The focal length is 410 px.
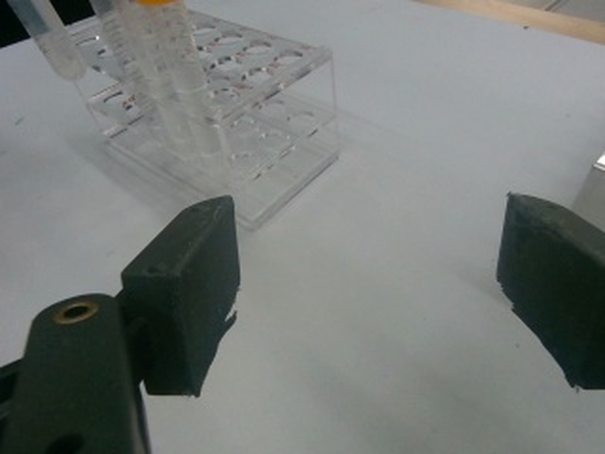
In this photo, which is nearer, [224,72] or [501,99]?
[224,72]

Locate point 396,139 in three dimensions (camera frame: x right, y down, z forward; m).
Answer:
(0.064, -0.060, 0.276)

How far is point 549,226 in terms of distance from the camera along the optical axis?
7.8cm

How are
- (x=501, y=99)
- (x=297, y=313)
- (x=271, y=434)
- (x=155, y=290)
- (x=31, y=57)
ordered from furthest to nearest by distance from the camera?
(x=31, y=57)
(x=501, y=99)
(x=297, y=313)
(x=271, y=434)
(x=155, y=290)

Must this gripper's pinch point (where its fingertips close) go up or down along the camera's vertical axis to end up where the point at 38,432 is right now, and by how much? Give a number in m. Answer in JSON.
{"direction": "down", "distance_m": 0.017}

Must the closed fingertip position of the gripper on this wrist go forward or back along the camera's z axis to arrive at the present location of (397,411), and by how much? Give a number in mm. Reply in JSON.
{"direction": "forward", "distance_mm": 50}

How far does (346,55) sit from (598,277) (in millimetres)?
337

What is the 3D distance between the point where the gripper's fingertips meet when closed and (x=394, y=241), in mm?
112

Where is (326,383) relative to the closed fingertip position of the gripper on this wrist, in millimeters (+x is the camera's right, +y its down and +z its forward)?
(-9, 59, 62)

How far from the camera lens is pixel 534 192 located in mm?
229

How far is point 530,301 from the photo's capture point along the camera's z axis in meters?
0.09

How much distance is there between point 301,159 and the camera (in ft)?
0.87

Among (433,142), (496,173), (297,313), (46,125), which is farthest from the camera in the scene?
(46,125)

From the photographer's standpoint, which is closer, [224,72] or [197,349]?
[197,349]

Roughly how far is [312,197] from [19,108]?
26.9 cm

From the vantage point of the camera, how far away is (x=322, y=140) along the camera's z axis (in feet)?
0.91

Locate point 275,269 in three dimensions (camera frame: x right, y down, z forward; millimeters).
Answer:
(-14, 22, 215)

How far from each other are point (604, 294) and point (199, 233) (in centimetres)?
7.4

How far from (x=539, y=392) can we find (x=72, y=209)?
0.27 metres

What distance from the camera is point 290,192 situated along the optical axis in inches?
9.63

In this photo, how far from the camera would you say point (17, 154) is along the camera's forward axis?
31.0cm

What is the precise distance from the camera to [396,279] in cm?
20.2

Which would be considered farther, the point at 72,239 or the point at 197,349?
the point at 72,239

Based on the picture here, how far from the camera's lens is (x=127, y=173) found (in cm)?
28.3

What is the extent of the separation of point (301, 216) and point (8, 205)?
0.614ft

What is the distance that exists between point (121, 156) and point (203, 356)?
253mm

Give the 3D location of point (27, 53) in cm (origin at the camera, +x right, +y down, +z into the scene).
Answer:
(-26.7, -16.9, 42.5)
